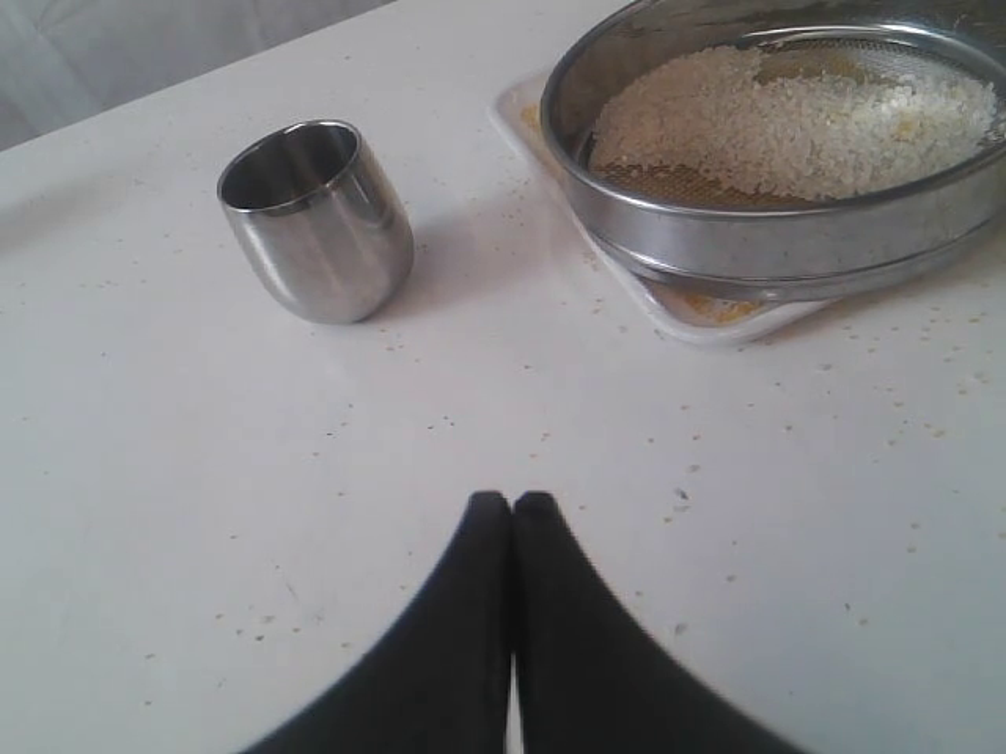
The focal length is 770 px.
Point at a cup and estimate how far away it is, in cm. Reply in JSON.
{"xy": [313, 220], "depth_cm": 32.0}
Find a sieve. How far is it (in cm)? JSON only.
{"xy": [755, 237], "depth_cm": 26.7}
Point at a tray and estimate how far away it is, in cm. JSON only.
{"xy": [692, 313], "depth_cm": 31.9}
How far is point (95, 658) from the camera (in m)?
0.279
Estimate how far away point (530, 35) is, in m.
0.534
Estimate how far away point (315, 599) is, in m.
0.272
